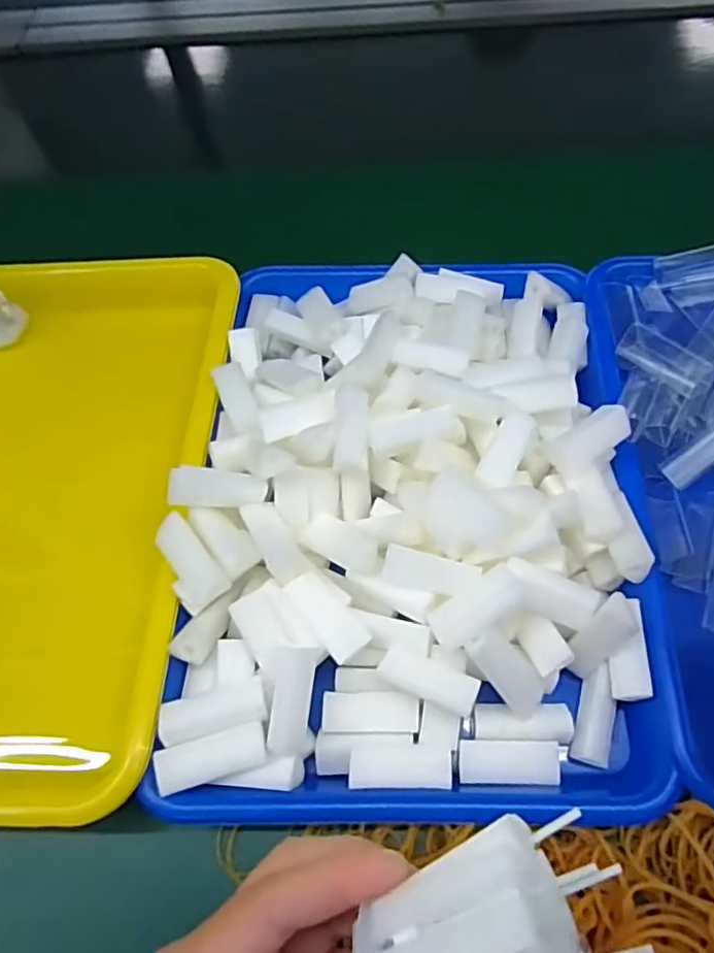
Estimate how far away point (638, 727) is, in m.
0.312
